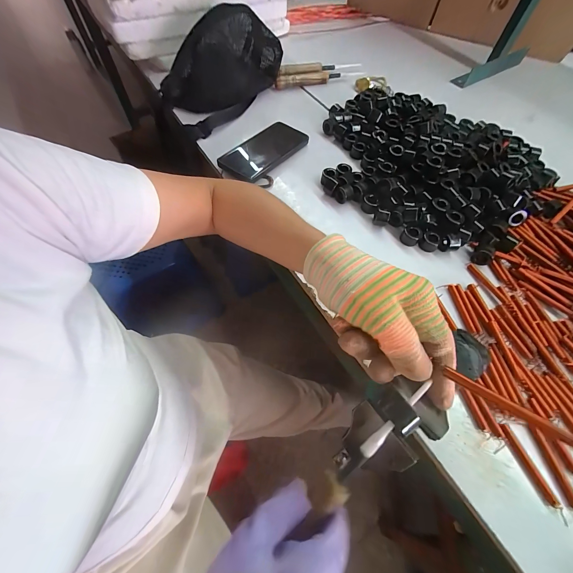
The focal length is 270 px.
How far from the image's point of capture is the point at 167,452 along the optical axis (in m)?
0.33

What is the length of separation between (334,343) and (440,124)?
0.74 m

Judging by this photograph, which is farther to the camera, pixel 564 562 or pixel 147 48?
pixel 147 48

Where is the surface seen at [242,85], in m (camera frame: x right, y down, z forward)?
(-0.090, -0.407, 0.540)

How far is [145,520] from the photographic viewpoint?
316 mm

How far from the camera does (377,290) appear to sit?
0.639 ft

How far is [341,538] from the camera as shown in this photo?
0.596 feet

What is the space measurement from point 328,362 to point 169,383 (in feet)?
2.39

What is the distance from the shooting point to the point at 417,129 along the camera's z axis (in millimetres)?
457

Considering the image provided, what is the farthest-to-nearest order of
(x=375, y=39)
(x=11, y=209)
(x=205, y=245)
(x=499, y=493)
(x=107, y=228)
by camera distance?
(x=205, y=245)
(x=375, y=39)
(x=499, y=493)
(x=107, y=228)
(x=11, y=209)

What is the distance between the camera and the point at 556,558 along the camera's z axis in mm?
231

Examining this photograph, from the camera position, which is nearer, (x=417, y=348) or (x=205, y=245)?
(x=417, y=348)

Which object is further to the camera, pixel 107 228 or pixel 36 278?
pixel 107 228

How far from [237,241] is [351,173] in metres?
0.24

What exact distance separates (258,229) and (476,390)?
0.24 meters

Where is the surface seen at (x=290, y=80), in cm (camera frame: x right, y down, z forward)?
(0.9, -44.7, 57.8)

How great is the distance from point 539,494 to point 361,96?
64.5 centimetres

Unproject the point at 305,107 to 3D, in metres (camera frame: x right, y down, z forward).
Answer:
(0.040, -0.375, 0.560)

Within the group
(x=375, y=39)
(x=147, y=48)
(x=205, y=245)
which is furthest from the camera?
(x=205, y=245)

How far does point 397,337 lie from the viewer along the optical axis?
0.612 feet

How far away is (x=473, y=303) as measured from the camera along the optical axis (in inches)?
13.60

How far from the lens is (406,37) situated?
74.4 cm

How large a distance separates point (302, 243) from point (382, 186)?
9.23 inches
